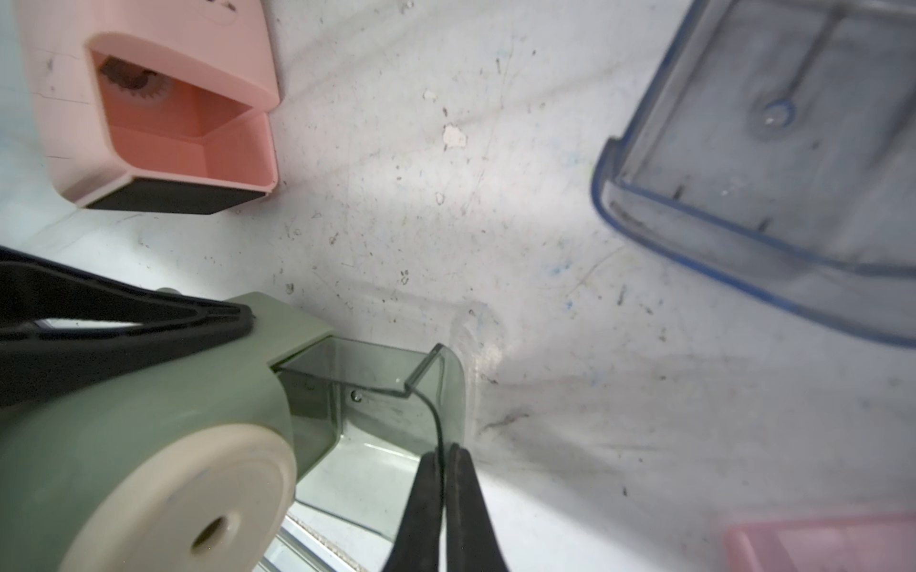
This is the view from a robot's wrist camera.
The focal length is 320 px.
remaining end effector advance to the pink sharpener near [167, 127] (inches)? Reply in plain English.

Measured along the approach axis, the fingertips are short of the pink sharpener near [167, 127] by 3.7 in.

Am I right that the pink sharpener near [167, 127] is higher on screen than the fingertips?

Yes.

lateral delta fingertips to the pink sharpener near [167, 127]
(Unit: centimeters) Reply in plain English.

The arm's lateral step to align the jaws with the pink sharpener near [167, 127] is 12.5 cm left.

